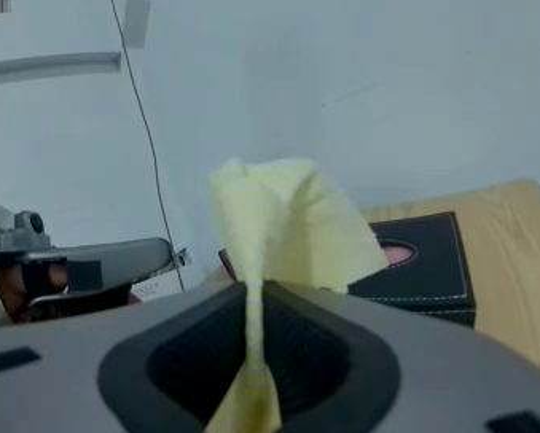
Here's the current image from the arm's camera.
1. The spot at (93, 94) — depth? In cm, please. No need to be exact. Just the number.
63
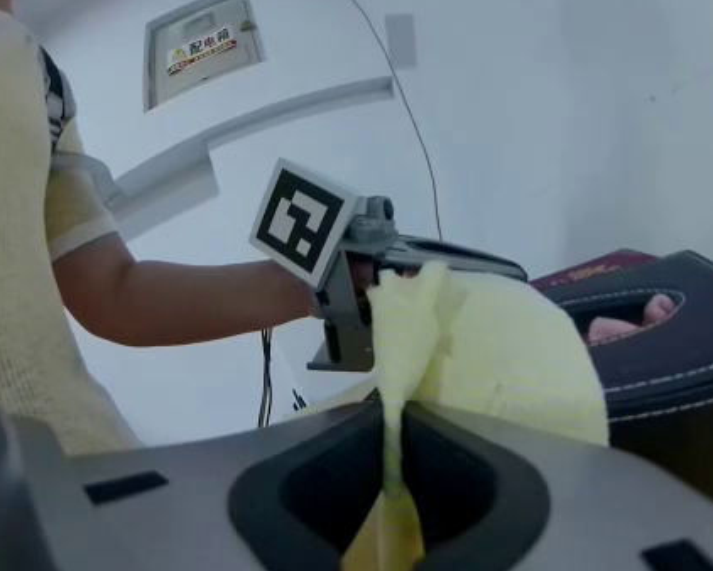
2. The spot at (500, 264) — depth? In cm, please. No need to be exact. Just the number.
16
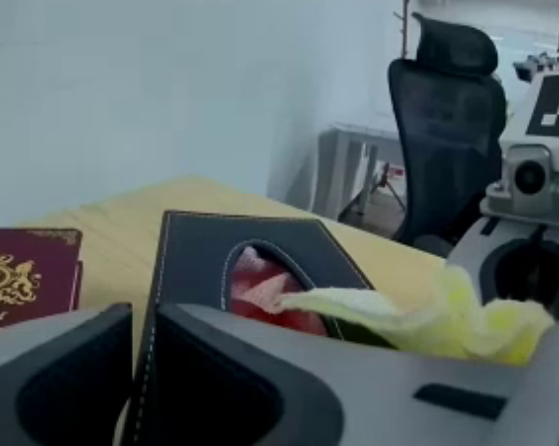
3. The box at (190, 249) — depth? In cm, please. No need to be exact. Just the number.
17
